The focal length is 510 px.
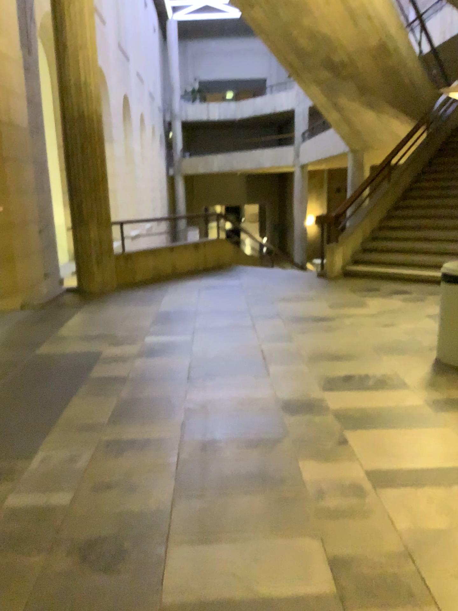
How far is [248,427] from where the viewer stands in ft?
9.69

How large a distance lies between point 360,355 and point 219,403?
1450mm

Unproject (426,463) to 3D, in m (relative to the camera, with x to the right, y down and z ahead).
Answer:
(0.98, 0.81, 2.51)

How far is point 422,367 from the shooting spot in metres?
3.84

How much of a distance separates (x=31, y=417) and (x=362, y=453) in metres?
2.00

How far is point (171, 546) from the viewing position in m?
1.98

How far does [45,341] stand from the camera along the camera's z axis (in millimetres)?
4738

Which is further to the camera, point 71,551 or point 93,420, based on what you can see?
point 93,420

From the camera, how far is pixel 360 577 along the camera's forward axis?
5.87 feet

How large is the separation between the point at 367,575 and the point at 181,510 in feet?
2.63

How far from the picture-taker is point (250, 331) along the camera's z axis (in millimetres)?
4891

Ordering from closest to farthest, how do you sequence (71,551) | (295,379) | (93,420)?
(71,551) < (93,420) < (295,379)

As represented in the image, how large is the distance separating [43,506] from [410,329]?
3.72m

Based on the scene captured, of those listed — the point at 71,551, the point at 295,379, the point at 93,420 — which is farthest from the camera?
the point at 295,379

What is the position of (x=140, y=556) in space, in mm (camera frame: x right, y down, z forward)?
(-331, 974, 1922)

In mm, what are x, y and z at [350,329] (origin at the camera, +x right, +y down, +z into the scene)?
(1190, 297, 4926)

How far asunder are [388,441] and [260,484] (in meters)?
0.81

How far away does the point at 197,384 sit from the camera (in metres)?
3.63

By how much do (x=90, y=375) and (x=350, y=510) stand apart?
2349mm

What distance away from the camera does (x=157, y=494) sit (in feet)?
7.60

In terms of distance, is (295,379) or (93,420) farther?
(295,379)

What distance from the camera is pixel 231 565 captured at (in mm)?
1862
